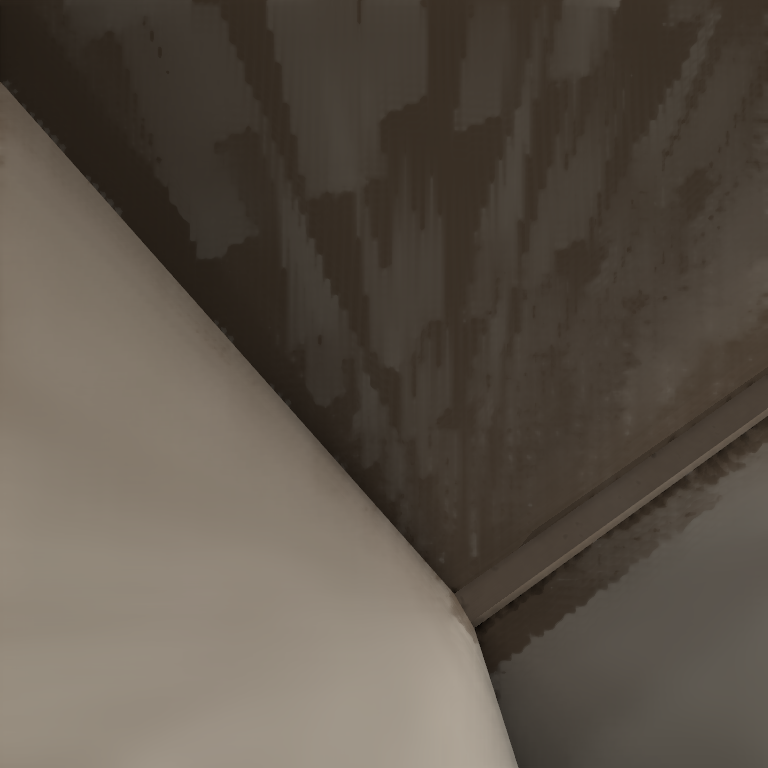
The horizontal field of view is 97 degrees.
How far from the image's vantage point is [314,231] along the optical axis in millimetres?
69

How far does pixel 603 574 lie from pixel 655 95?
52.8 cm

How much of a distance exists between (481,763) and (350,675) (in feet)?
0.236

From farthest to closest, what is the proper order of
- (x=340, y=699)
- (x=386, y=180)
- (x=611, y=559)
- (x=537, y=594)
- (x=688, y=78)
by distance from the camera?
(x=537, y=594), (x=611, y=559), (x=688, y=78), (x=386, y=180), (x=340, y=699)

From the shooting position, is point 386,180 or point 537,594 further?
point 537,594

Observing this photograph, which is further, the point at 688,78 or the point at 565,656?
the point at 565,656

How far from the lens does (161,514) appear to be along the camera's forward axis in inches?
0.95

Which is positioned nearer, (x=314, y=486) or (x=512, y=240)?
(x=314, y=486)

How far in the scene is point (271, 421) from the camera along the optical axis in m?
0.071

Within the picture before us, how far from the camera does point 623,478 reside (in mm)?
1363

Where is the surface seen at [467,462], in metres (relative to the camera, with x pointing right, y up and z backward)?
(0.056, -0.053, -0.226)

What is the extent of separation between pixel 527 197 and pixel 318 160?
0.195 ft

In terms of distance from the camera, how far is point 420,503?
0.238 metres

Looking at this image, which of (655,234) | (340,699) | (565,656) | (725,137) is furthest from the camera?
(565,656)

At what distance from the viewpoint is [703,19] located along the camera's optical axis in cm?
7.9

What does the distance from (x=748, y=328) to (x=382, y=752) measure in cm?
59.1

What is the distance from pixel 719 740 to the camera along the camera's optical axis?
8.7cm

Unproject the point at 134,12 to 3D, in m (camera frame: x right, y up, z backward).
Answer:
(-0.030, 0.044, -0.040)

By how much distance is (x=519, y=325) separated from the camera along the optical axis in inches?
5.32

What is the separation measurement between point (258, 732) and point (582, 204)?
13.2 cm

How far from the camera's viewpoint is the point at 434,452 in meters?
0.184

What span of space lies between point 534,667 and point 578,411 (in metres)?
0.200

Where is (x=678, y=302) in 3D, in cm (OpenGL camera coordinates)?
(18.5, 5.1, -21.3)
